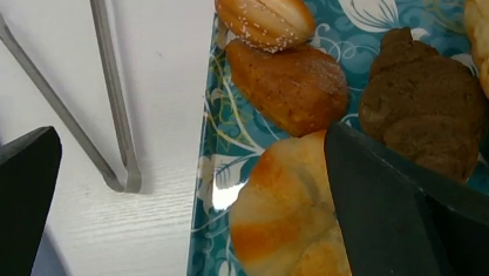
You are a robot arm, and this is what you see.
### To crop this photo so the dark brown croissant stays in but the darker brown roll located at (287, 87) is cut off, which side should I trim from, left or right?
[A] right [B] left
[B]

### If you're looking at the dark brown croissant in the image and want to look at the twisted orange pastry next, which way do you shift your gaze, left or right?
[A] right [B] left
[B]

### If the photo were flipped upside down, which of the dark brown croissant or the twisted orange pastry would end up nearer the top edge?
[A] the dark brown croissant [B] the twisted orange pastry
[B]

